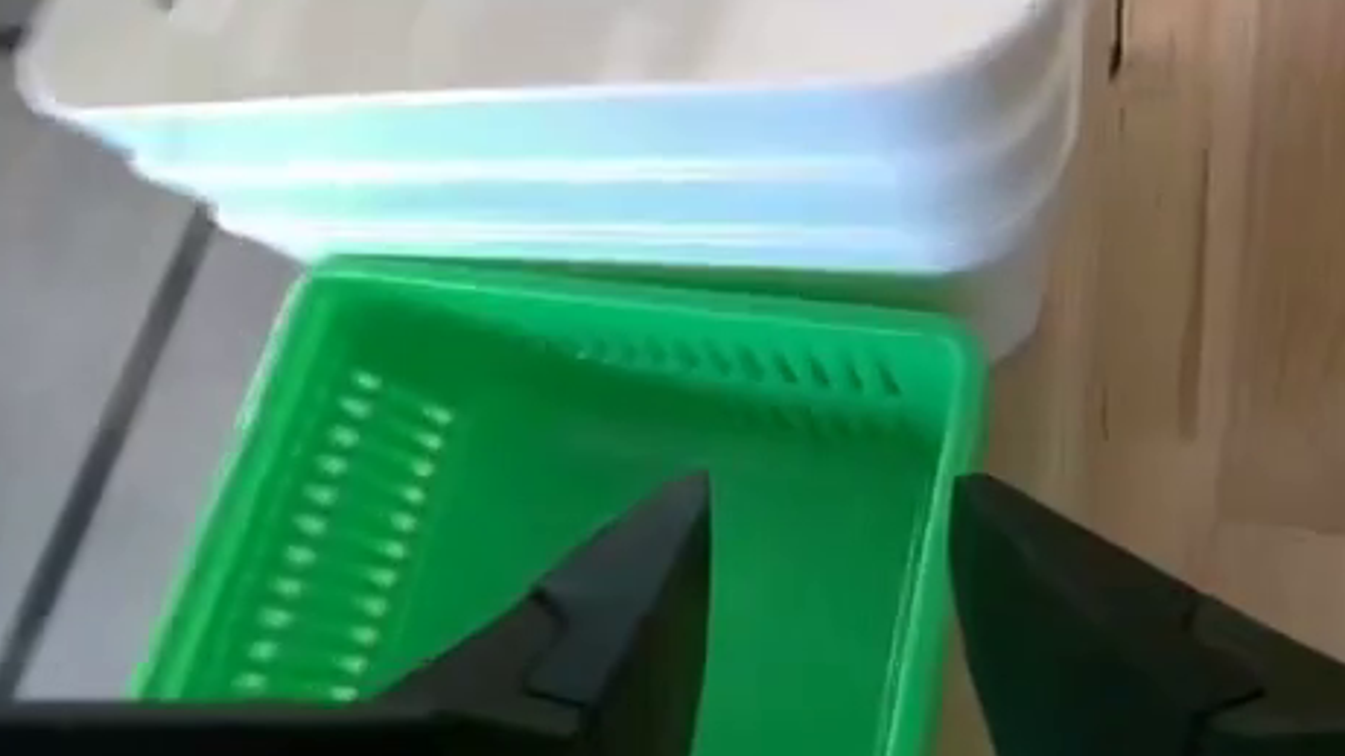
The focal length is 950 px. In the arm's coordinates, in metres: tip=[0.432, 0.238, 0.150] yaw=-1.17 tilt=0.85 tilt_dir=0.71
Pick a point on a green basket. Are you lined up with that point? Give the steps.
Green basket: pixel (485, 401)
Where the gripper would land if lowered vertically: (1009, 681)
Offset right in the image ≈ -0.132 m
Offset up in the image ≈ 0.075 m
Image right, in the arm's axes = (cos(yaw), sin(yaw)) = (cos(-1.17), sin(-1.17)) = (0.390, -0.921)
Image up, in the arm's axes = (-sin(yaw), cos(yaw)) = (0.921, 0.390)
Move = offset right · image right + offset up · image up = -0.132 · (0.390, -0.921) + 0.075 · (0.921, 0.390) = (0.018, 0.151) m
New position = tip + move = (0.432, 0.238) + (0.018, 0.151) = (0.450, 0.389) m
Length of the move = √(0.018² + 0.151²) = 0.152 m
Lined up (within 0.02 m)? 0.152 ≥ 0.02, so no
